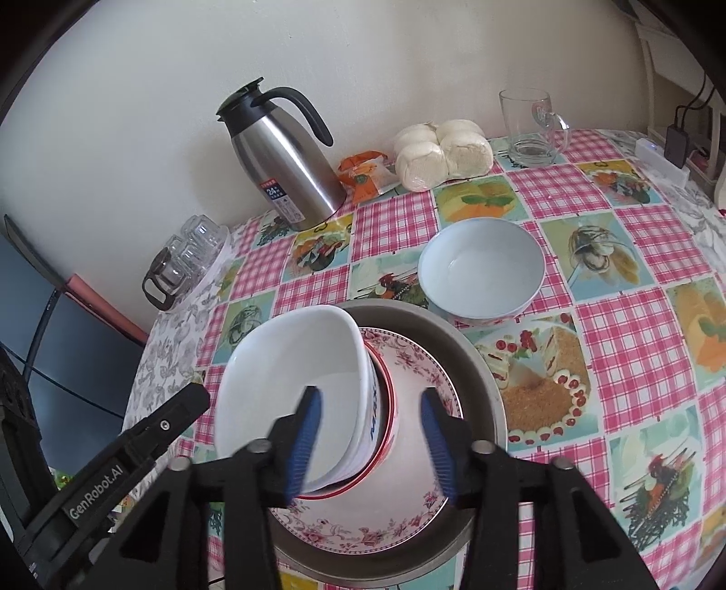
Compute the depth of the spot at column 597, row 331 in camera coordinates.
Roughly 190 millimetres from the viewpoint.
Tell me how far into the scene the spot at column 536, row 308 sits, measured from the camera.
It's about 230 millimetres away.
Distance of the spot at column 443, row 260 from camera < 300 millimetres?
Yes
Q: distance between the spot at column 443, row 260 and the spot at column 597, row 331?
About 166 millimetres.
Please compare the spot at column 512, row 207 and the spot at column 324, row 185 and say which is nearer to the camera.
The spot at column 512, row 207 is closer.
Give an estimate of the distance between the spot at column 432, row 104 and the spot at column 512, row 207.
I'd say 283 millimetres.
